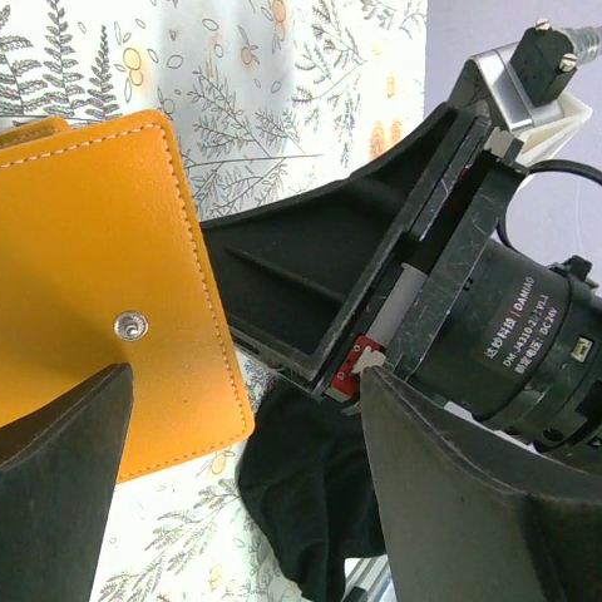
Operator: my fingertips and the orange-tan wallet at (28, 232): how far apart?
Robot: 0.067 metres
Operator: Gripper needs to go left or right to reach the black cloth at (305, 485)?
Robot: right
Operator: how far till the fingertips are even with the black cloth at (305, 485)
Robot: 0.033 metres
